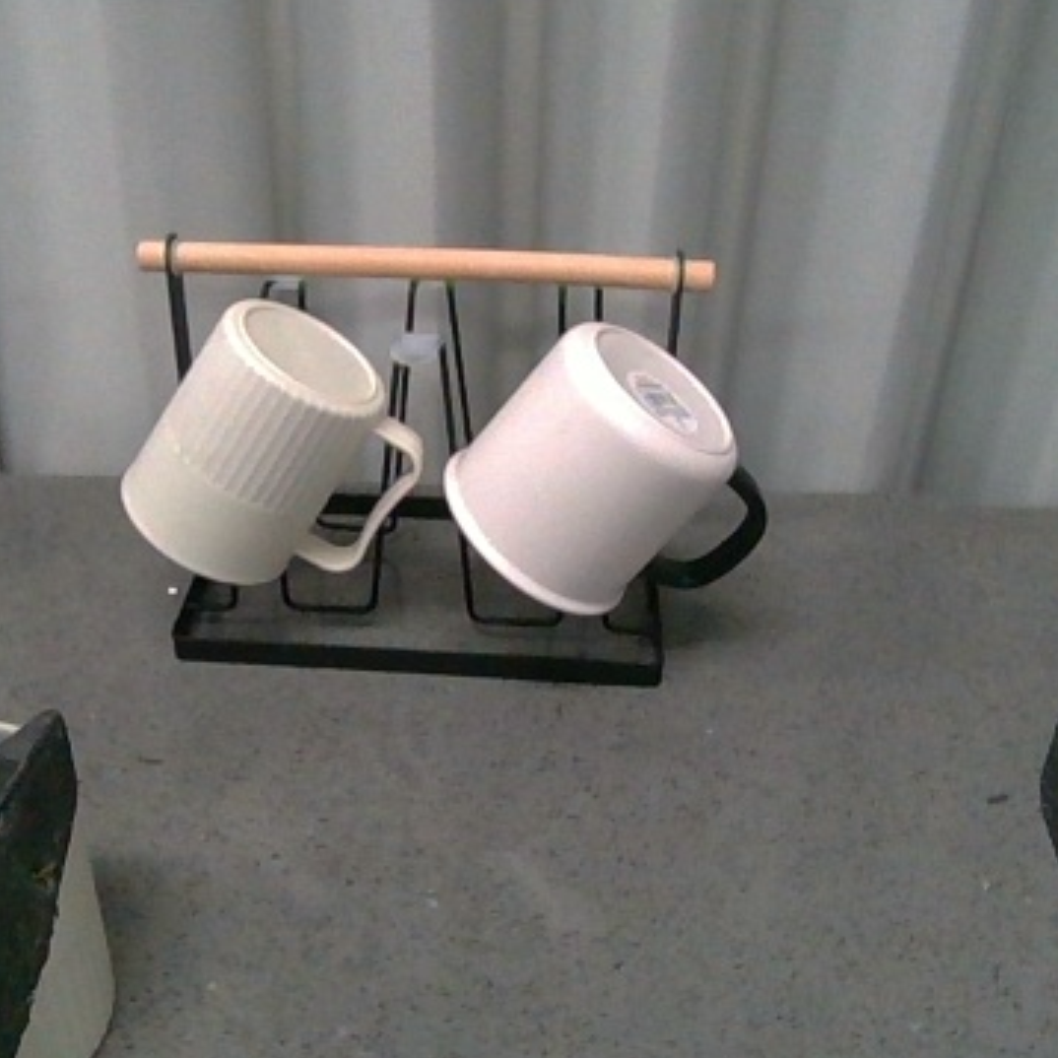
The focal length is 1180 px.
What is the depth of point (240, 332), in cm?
46.7
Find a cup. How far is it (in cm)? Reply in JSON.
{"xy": [276, 406], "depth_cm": 45.7}
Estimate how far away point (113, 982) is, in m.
0.401
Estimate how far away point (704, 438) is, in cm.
45.6
